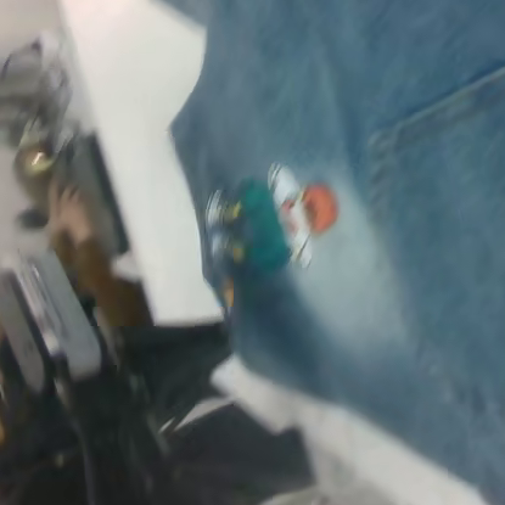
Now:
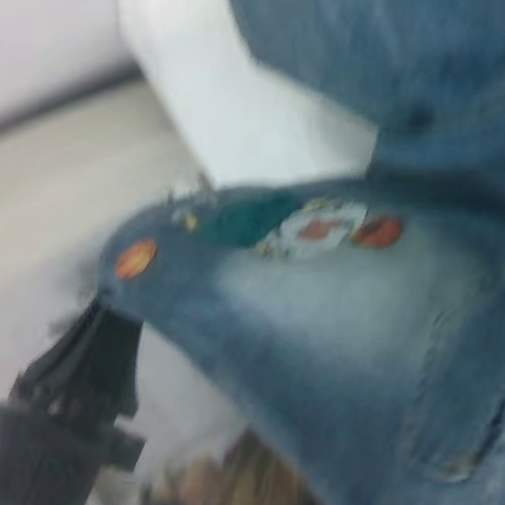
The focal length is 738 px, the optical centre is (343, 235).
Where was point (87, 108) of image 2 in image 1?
out of view
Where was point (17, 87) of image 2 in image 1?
out of view
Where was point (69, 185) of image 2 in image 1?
out of view
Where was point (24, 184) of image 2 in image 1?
out of view
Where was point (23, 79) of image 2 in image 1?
out of view
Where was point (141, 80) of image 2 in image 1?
out of view
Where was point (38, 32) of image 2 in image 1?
out of view
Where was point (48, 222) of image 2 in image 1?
out of view
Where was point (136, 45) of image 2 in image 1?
out of view
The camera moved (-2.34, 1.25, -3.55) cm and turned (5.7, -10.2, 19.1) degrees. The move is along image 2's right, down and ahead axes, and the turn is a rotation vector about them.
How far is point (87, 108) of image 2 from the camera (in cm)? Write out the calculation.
In image 1: out of view, so can't triangulate
Depth by eye ~ 99.1 cm
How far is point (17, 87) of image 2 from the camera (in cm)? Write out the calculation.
In image 1: out of view, so can't triangulate
Depth by eye ~ 88.2 cm
